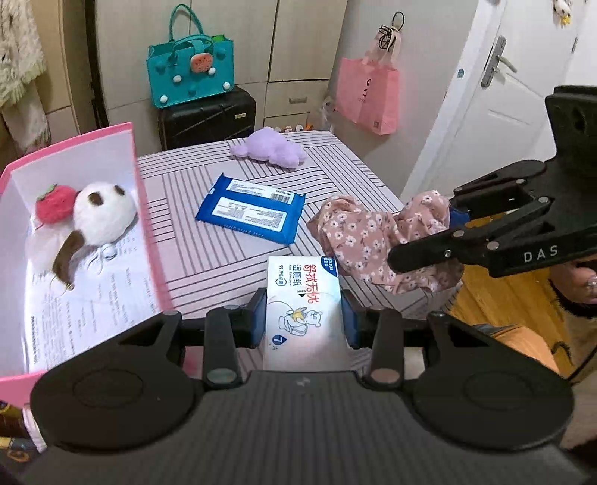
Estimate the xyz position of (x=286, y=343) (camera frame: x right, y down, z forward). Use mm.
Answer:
(-7, 57, 131)

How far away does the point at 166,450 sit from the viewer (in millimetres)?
32

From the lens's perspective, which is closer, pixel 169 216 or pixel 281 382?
pixel 281 382

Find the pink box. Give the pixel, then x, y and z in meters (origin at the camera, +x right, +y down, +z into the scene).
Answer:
[115,274], at (-0.208, 0.049, 0.260)

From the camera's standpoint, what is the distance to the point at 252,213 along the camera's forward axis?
13.42 inches

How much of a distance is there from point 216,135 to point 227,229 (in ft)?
2.329

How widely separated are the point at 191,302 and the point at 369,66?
1049mm

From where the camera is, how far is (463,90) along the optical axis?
74.2cm

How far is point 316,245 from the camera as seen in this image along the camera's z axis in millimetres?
345

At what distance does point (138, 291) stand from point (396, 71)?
3.279 feet

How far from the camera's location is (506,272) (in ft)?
0.370

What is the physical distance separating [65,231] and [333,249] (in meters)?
0.299

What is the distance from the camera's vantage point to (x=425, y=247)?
151 millimetres

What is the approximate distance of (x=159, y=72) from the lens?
684 millimetres

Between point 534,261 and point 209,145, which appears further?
point 209,145

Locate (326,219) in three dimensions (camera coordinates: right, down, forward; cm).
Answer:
(1.6, -0.6, 17.2)

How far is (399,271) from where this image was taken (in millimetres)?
167

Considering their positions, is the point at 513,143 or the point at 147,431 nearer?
the point at 147,431
